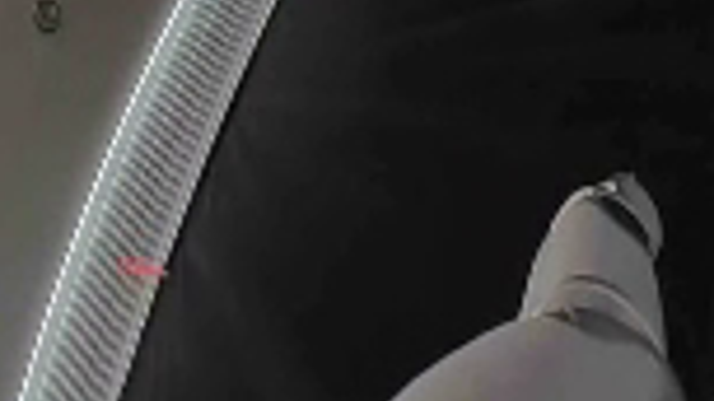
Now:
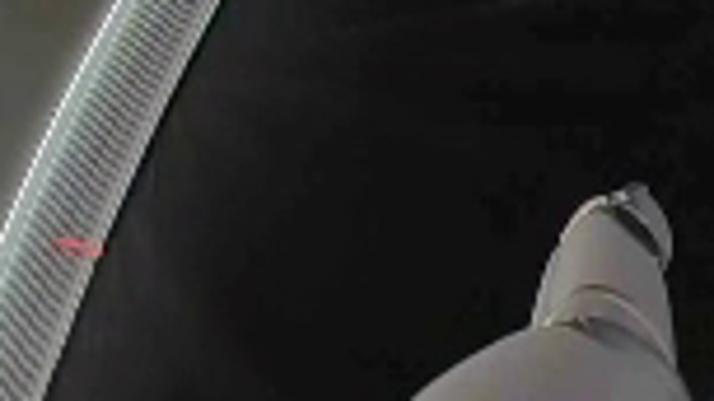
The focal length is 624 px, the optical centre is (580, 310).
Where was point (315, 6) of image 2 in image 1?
[363, 16]
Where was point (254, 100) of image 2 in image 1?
[308, 113]
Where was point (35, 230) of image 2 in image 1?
[97, 257]
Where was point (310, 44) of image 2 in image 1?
[361, 53]
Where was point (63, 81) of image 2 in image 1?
[117, 109]
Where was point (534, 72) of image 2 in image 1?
[588, 66]
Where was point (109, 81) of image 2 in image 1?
[163, 105]
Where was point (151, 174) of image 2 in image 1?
[210, 194]
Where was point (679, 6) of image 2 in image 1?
out of view
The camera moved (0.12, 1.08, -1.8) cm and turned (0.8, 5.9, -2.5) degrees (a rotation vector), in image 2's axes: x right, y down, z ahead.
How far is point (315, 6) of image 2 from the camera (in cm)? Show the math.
Match in image 1: (363, 16)
Lens distortion: too large to triangulate
Depth by eye ≈ 117.0 cm
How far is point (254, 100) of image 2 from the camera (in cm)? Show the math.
Match in image 1: (308, 113)
Lens distortion: too large to triangulate
Depth by eye ≈ 112.4 cm
